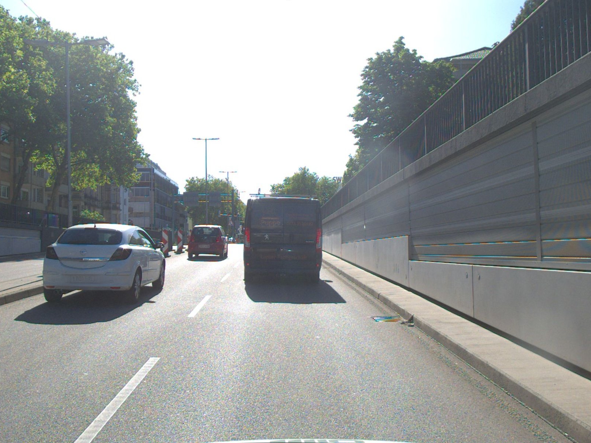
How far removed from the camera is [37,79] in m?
38.5

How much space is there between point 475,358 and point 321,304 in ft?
16.0

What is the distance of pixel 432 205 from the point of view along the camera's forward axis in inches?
431

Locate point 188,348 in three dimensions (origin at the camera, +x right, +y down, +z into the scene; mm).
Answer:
(-1301, 1475, 7258)

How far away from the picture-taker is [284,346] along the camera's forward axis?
7.57 meters

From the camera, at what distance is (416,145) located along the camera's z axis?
42.9 ft

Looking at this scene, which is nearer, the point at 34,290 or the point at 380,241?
the point at 34,290

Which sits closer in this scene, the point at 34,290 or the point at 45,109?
the point at 34,290

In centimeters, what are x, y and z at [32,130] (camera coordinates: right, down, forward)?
(-1914, -628, 4302)

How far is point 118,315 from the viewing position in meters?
9.70

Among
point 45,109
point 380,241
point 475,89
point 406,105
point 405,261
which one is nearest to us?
point 475,89

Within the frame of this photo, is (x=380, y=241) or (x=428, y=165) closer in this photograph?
(x=428, y=165)

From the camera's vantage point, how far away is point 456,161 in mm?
9505

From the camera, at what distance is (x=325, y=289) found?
14169 millimetres

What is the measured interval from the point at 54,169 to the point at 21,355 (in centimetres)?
5925

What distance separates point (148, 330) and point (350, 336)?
2828mm

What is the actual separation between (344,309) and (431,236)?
2.07 meters

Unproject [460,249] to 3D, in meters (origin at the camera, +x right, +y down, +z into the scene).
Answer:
(2.59, 0.41, 9.40)

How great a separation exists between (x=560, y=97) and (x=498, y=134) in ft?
6.10

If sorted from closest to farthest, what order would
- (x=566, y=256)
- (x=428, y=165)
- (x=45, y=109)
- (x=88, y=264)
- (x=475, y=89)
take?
(x=566, y=256) < (x=475, y=89) < (x=88, y=264) < (x=428, y=165) < (x=45, y=109)

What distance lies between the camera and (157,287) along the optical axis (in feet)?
43.1

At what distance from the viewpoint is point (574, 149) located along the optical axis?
5.89m

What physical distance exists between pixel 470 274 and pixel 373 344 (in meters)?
1.98
